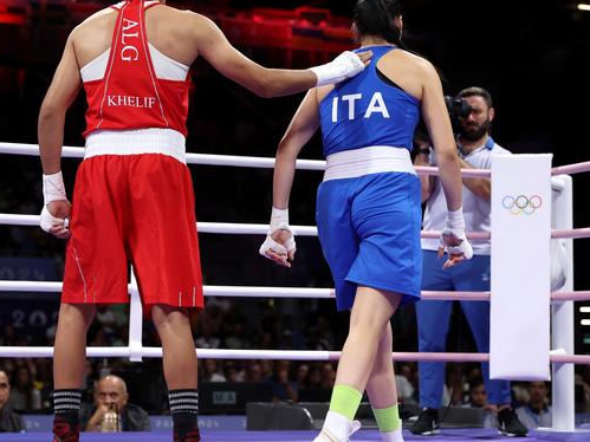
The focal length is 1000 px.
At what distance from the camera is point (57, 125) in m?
2.33

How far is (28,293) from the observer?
10539mm

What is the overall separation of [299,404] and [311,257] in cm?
947

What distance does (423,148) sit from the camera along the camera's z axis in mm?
3877

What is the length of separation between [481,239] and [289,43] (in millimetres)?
9896

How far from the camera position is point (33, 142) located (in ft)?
44.6

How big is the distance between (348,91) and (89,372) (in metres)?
6.61

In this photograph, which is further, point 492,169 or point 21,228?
point 21,228

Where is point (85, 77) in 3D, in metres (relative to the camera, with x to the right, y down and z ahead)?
(-0.48, -0.33, 2.31)

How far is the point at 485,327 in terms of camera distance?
378 cm

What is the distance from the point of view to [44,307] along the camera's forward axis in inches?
416

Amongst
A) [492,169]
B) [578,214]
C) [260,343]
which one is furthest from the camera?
[578,214]

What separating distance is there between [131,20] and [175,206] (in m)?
0.44

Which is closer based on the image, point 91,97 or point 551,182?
point 91,97

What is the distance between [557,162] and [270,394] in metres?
7.93

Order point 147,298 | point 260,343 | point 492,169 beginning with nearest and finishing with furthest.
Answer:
point 147,298 < point 492,169 < point 260,343

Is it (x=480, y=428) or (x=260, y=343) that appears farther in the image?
(x=260, y=343)

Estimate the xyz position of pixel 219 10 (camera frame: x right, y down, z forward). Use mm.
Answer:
(-982, -2740, 12980)

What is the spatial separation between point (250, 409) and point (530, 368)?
1340 mm

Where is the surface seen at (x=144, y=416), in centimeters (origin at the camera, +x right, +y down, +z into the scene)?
(-74, 96, 492)

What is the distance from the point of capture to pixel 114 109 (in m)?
2.26

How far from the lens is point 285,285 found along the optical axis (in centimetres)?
1262

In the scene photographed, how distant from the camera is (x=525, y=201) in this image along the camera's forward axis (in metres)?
3.39
